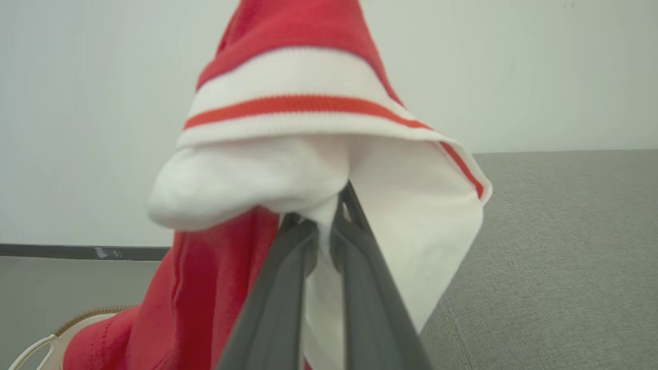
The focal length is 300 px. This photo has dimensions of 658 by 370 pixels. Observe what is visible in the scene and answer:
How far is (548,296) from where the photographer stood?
0.263 meters

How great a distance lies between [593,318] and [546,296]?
33mm

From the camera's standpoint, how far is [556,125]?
573 millimetres

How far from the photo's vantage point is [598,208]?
351 mm

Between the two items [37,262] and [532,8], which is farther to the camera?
[37,262]

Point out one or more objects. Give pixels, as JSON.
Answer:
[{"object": "jersey", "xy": [296, 92]}]

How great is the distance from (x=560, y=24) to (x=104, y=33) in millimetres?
764

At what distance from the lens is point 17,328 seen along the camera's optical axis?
60.9 cm

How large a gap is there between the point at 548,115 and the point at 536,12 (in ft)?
0.603

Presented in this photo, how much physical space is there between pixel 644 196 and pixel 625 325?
0.230 meters

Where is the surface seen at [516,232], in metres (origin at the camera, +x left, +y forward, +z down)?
(-0.196, 0.329, 0.049)

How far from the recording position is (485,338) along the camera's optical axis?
0.841 ft

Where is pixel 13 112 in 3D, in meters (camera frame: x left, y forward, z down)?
(0.666, 0.567, -0.153)

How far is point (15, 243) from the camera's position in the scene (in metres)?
0.767

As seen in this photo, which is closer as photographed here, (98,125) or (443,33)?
(443,33)

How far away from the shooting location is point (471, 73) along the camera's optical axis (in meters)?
0.526

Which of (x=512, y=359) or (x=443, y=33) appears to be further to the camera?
(x=443, y=33)

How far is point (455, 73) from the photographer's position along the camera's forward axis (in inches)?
20.67
